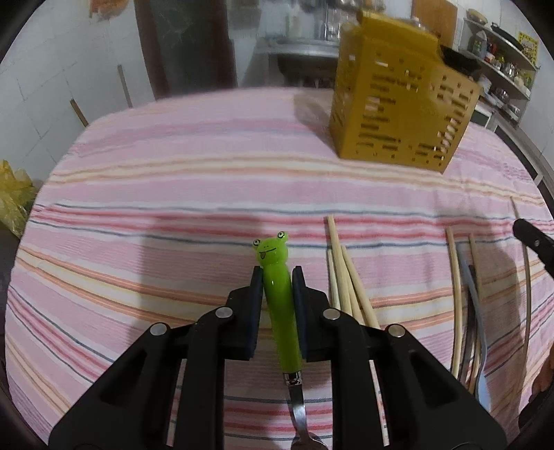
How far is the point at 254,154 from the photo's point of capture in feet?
0.683

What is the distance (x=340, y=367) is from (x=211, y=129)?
264mm

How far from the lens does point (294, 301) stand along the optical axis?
0.094m

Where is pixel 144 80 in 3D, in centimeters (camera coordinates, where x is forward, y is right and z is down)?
(109.7, -98.3, -104.1)

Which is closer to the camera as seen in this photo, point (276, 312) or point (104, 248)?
point (276, 312)

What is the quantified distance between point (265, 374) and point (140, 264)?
0.120m

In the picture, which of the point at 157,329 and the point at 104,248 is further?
the point at 104,248

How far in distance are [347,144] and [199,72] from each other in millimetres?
1482

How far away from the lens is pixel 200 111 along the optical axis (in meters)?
0.271

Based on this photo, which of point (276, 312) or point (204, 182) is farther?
point (204, 182)

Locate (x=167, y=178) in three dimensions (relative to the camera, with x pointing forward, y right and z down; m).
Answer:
(0.191, -0.109, -0.042)

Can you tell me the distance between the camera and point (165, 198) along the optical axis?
176mm

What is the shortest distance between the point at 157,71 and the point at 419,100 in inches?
65.46

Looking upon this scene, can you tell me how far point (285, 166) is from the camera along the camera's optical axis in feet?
0.652

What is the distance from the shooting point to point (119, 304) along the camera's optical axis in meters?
0.119

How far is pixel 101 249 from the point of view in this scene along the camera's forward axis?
14.3cm

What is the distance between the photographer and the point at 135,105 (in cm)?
124.2

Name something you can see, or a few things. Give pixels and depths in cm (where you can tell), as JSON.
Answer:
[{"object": "green frog-handled spoon", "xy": [278, 297], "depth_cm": 10.1}, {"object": "striped tablecloth", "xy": [173, 194], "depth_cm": 17.9}, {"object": "blue utensil", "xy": [483, 341]}, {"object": "yellow bag", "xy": [13, 197]}, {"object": "yellow slotted utensil holder", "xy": [401, 114], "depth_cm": 16.1}]
